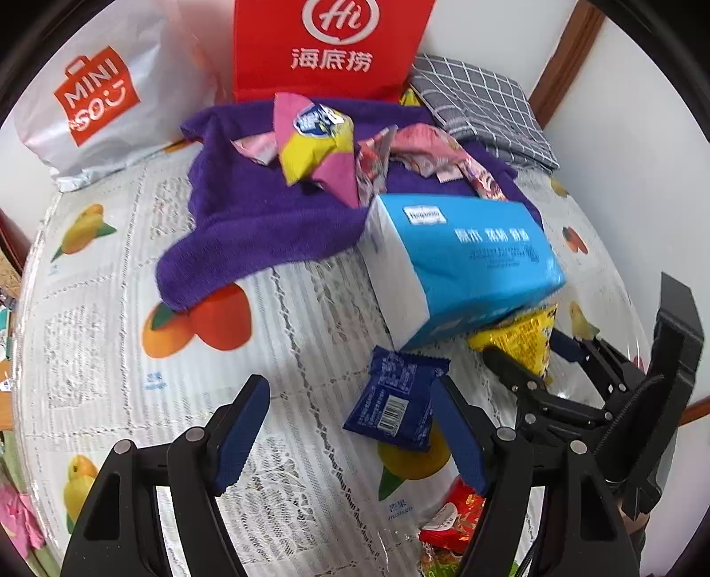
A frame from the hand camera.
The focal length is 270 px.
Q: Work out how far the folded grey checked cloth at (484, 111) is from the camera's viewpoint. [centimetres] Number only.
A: 31.6
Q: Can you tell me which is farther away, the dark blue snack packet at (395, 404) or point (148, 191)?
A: point (148, 191)
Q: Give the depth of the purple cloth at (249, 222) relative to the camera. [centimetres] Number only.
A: 15.6
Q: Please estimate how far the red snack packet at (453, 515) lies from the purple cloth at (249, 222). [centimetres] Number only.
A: 21.9
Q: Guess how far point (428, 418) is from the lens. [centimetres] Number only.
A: 15.0
